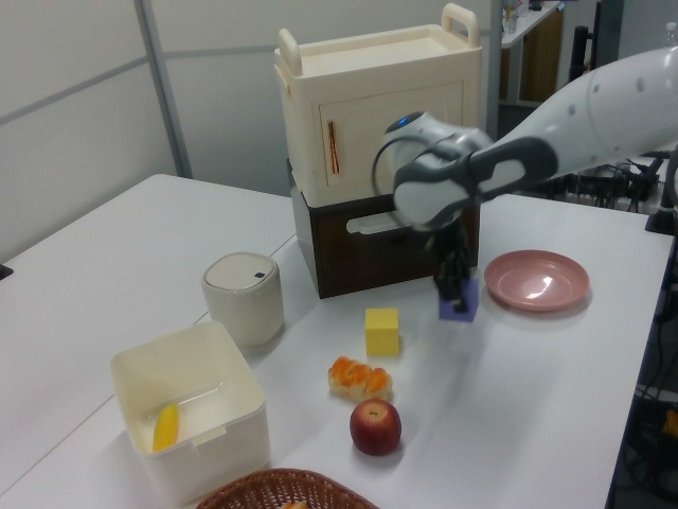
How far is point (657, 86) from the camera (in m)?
0.659
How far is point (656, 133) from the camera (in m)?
0.683
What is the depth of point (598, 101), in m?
0.709
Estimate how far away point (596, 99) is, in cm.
71.0
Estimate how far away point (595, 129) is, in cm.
71.9
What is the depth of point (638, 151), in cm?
71.8
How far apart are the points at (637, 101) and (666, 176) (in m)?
0.090
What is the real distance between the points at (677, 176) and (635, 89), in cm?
11.3
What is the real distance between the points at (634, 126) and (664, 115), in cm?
3.3
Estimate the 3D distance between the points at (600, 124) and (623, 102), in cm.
3.5
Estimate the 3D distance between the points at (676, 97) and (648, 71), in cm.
4.0
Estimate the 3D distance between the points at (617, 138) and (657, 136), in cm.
4.0
